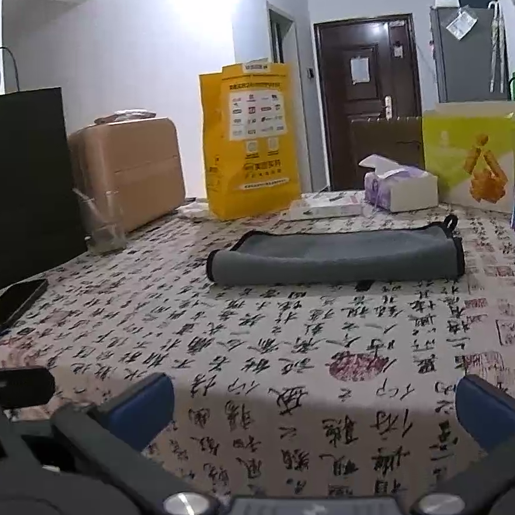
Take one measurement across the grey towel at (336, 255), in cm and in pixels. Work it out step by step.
Physical size: about 28.6 cm
Edge pixels: (207, 266), (461, 245)
Apparent size = sqrt((461 - 207)^2 + (266 - 245)^2) = 255 px
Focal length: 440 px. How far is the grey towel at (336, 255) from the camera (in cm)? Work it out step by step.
Depth = focal length * physical size / apparent size = 440 * 28.6 / 255 = 49.3 cm
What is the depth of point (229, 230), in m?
0.773
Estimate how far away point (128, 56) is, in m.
2.999
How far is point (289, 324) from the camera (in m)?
0.392
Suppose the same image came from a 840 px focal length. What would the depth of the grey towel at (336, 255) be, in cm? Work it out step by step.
Depth = focal length * physical size / apparent size = 840 * 28.6 / 255 = 94.2 cm
